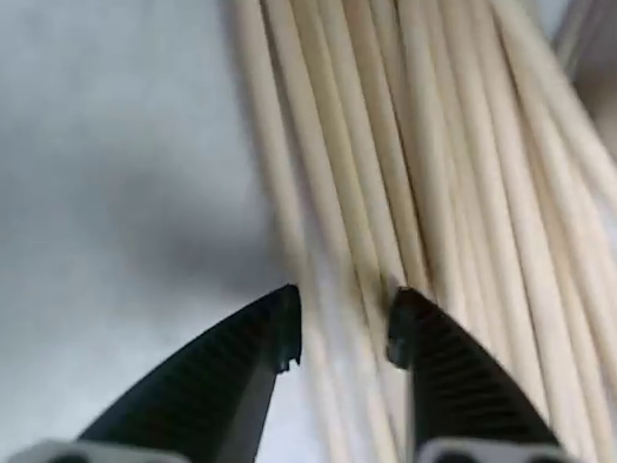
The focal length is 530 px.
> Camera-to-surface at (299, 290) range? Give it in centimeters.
Approx. 13.0 cm
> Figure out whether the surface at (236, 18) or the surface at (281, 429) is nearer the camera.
The surface at (236, 18)
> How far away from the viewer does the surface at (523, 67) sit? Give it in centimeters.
Approx. 12.3 cm
